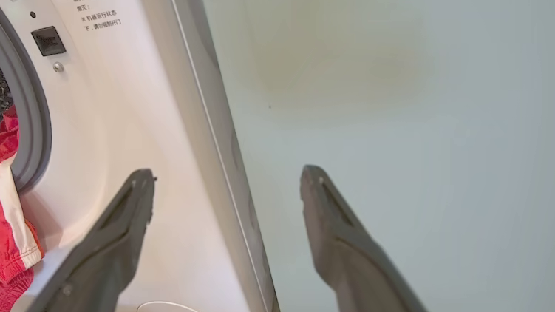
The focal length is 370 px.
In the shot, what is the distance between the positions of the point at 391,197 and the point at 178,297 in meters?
0.289

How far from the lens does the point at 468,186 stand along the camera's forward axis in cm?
30.7

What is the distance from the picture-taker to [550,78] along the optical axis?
24.6cm

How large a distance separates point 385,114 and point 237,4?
130 mm

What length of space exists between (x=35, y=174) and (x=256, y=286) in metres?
0.284

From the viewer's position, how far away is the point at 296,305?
437mm

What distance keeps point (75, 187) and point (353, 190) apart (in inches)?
11.11

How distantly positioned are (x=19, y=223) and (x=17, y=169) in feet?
0.191

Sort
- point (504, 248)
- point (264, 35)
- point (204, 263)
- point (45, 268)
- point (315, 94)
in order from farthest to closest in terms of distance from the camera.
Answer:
point (45, 268)
point (204, 263)
point (504, 248)
point (315, 94)
point (264, 35)

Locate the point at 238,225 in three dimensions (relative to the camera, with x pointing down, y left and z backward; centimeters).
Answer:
(7.0, 3.9, -36.9)

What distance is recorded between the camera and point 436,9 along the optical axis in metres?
0.221

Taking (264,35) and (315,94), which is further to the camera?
(315,94)

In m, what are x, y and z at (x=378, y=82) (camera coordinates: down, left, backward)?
(-0.050, -0.069, -0.253)

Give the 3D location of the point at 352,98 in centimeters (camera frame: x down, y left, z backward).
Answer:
(-4.0, -5.3, -26.2)

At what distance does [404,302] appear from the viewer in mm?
67

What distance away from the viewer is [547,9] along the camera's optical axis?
219mm

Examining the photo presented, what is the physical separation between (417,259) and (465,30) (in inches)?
8.78

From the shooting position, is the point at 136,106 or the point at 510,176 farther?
the point at 510,176

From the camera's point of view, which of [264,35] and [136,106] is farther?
[136,106]

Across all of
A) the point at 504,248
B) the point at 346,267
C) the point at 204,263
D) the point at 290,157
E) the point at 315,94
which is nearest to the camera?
the point at 346,267

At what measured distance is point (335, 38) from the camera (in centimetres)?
23.4

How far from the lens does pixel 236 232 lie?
14.69 inches

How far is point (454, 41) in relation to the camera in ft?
0.763
